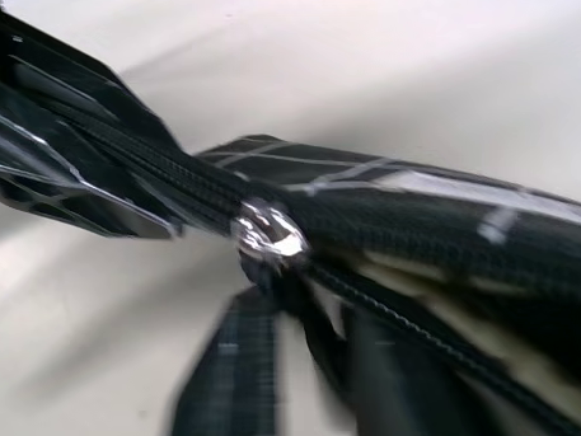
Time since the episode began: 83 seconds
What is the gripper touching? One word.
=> Zipper
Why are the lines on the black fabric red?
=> They're white or pale grey, not red.
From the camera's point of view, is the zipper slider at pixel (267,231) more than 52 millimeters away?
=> Yes
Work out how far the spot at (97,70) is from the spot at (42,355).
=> 106 millimeters
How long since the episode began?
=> 83 seconds
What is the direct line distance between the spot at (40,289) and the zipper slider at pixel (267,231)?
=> 134 millimeters
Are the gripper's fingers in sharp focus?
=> No, they're blurry.
